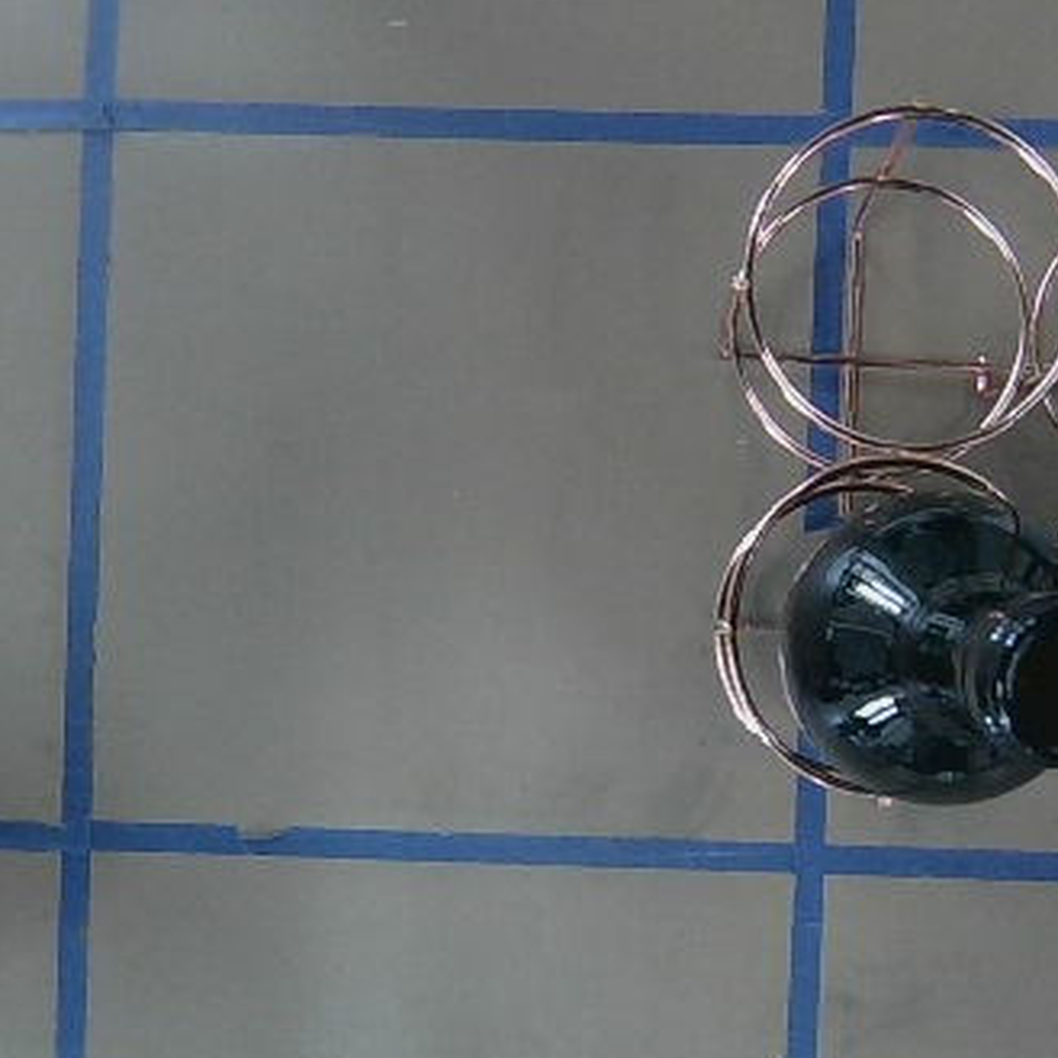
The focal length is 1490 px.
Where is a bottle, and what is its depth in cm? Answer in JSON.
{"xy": [963, 664], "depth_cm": 25.6}
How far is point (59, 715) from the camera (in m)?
0.494
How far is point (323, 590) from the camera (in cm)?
49.1
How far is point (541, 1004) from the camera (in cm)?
49.3
